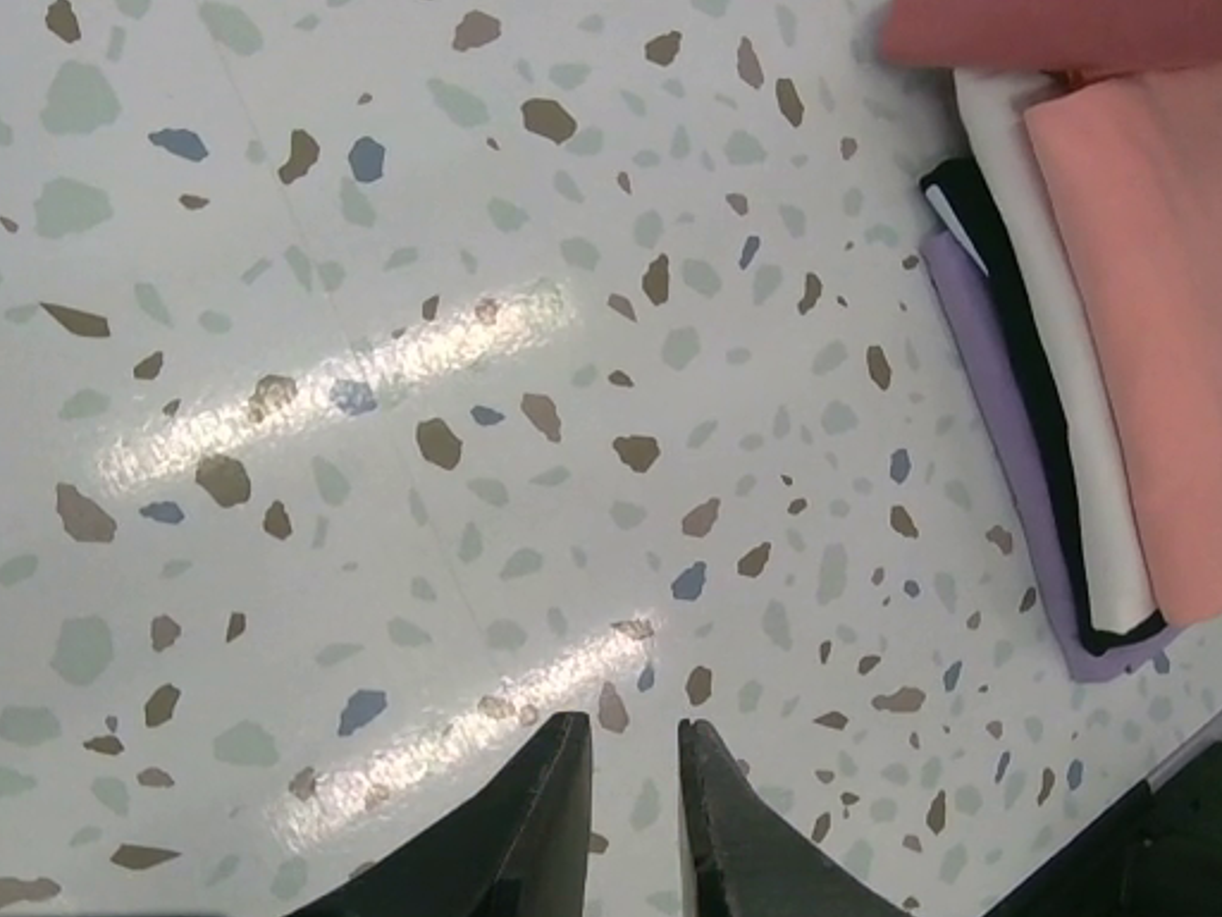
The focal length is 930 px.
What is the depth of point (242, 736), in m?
0.302
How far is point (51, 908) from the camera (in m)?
0.278
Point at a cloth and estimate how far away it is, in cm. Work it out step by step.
Pixel: (994, 99)
Opposite edges: (1004, 75), (1115, 630)
Size in the image = √((1115 - 1004)² + (630 - 75)²) = 566 px
Actual size ≈ 24.4 cm
Distance = focal length · actual size / size in the image = 930 · 24.4 / 566 = 40.1 cm
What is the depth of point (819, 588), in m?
0.409
